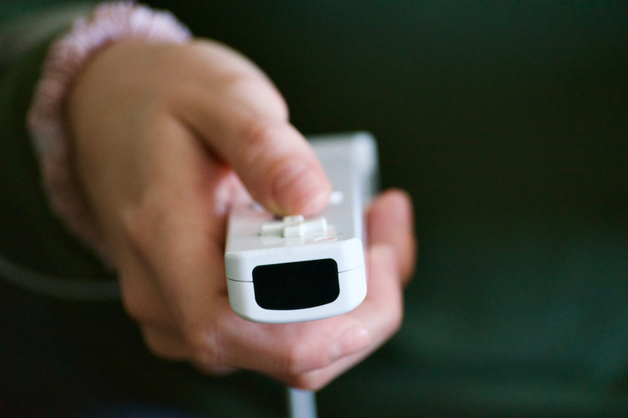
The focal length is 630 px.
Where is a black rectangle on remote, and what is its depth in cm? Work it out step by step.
Pixel: (296, 284)
Opposite edges: (253, 288), (337, 280)
Span in pixels = sqrt((337 - 253)^2 + (288 - 280)^2) = 84 px
Physical span: about 2.3 cm
Distance from the camera = focal length * physical span / span in pixels = 630 * 2.3 / 84 = 17.2 cm
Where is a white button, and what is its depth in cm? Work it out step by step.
Pixel: (294, 226)
Opposite edges: (260, 230), (326, 224)
Span in pixels = sqrt((326 - 260)^2 + (230 - 224)^2) = 66 px
Physical span: about 2.1 cm
Distance from the camera = focal length * physical span / span in pixels = 630 * 2.1 / 66 = 20.0 cm
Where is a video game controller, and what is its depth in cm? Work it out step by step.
Pixel: (305, 245)
Opposite edges: (251, 320), (373, 139)
Span in pixels = sqrt((373 - 251)^2 + (320 - 139)^2) = 218 px
Physical span: about 6.0 cm
Distance from the camera = focal length * physical span / span in pixels = 630 * 6.0 / 218 = 17.3 cm
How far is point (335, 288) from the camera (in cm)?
17.2
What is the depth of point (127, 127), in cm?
26.6
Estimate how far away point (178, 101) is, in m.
0.250
